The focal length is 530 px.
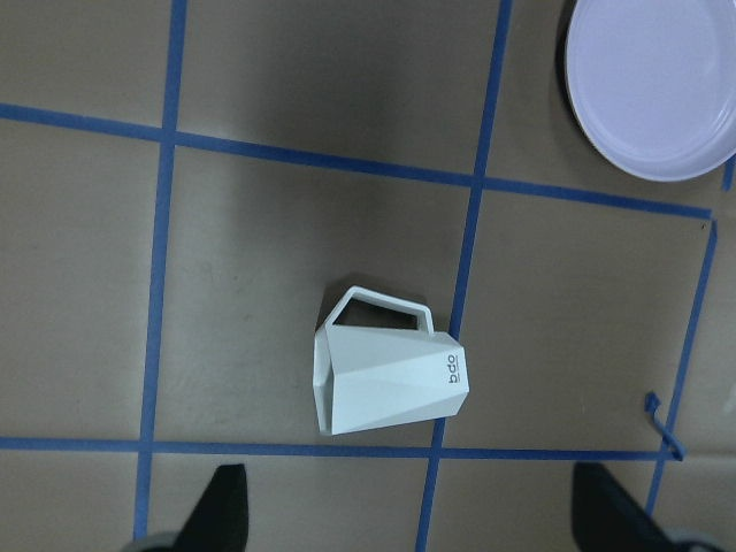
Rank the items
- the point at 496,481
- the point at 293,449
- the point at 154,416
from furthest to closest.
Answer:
the point at 496,481
the point at 293,449
the point at 154,416

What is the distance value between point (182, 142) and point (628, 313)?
16.12 inches

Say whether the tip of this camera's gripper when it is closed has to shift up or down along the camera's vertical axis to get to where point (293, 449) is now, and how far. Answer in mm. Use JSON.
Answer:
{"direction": "down", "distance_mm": 87}

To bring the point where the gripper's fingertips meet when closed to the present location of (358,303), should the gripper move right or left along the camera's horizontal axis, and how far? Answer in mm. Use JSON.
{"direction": "left", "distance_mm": 24}

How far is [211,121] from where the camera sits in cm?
38.6

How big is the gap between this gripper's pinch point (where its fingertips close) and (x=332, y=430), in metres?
0.217

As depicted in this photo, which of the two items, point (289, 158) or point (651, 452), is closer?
point (289, 158)

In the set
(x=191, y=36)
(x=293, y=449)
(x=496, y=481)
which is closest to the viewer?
(x=191, y=36)

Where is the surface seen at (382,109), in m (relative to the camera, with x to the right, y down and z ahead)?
(0.007, -0.127, 0.410)

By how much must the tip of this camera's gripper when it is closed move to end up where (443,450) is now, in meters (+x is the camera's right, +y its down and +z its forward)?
(0.051, 0.098, 0.316)

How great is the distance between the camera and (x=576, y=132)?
446 millimetres

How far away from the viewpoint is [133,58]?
0.368m

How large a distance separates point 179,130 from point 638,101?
1.212ft

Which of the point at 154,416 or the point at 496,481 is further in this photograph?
the point at 496,481

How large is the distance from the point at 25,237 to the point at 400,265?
0.275 m

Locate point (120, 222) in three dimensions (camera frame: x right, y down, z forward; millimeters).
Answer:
(-183, -38, 386)

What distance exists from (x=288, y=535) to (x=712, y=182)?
493 mm

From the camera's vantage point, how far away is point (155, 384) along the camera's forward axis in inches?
16.25

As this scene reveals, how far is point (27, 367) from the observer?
39.1 cm

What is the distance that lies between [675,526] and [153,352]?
1.778 feet

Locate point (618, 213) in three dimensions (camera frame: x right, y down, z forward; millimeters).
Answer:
(216, -55, 468)

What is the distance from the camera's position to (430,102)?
0.416 m

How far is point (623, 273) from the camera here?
481 millimetres

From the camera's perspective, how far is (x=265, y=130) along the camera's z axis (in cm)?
39.5

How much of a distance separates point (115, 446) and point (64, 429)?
3.9cm

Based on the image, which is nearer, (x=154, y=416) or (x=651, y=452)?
(x=154, y=416)

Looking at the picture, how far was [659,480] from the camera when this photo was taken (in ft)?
1.752
